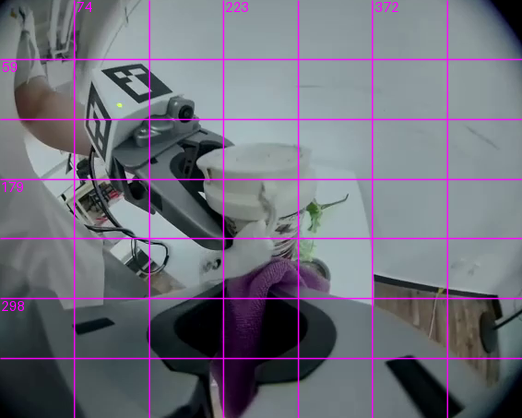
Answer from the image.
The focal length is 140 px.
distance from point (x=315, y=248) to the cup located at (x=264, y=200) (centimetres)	23.3
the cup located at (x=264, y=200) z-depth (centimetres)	9.5
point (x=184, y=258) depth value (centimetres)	25.1
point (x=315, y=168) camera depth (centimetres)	56.3
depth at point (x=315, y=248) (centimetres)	27.9
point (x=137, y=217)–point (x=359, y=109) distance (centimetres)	82.3
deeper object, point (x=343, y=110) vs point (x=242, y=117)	point (x=242, y=117)
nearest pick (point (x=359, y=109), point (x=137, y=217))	point (x=137, y=217)
